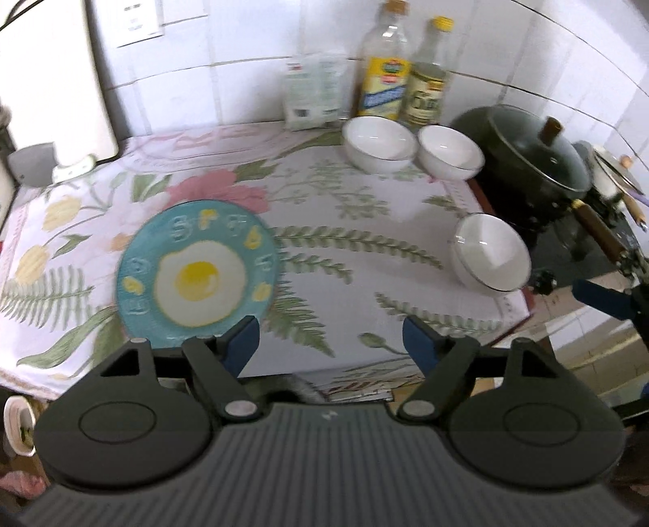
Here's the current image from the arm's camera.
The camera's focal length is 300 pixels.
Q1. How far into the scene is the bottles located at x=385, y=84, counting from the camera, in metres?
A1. 0.458 m

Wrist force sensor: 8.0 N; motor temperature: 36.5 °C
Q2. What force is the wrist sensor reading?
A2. The wrist force sensor reads 8.0 N.

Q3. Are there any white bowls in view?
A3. Yes, there are white bowls on and beside the cloth.

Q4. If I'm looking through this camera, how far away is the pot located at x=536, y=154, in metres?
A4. 0.416 m

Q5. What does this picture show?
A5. A black two-fingered gripper faces a kitchen counter with a floral cloth, a blue plate with a fried egg design, white bowls, two bottles and dark cookware near a tiled wall.

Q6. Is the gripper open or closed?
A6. It is open.

